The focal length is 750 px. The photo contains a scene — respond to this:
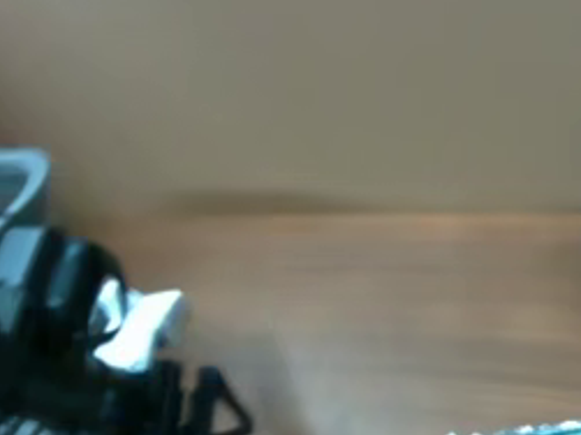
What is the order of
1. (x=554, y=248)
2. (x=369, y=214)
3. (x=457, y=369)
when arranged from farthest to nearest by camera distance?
(x=369, y=214) → (x=554, y=248) → (x=457, y=369)

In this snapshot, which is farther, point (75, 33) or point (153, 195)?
point (153, 195)

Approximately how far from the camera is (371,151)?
86.4 cm

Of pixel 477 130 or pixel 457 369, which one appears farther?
pixel 477 130

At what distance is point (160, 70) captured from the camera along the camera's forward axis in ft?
3.010

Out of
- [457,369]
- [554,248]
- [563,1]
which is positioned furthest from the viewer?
[554,248]

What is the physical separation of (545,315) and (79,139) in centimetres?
68.1

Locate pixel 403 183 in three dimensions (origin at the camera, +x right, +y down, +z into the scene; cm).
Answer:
(13.5, -3.9, 87.7)

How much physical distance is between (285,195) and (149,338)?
0.421 m

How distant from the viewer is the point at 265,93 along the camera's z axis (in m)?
0.872

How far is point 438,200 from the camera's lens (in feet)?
2.856

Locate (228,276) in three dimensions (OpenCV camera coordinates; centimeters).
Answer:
(-7.3, 7.4, 95.3)

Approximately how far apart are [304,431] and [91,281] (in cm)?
28.8

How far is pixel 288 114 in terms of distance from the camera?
880mm

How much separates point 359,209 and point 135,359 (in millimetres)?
427

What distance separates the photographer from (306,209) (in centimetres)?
98.4

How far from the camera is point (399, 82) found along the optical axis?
0.776 m

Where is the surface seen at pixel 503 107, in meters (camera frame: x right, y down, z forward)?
(0.214, -0.110, 0.738)

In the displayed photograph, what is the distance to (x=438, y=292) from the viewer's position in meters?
0.780

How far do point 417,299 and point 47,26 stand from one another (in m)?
0.536

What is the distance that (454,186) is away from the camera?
844mm

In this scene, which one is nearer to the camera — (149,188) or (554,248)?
(554,248)

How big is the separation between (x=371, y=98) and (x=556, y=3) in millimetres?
230
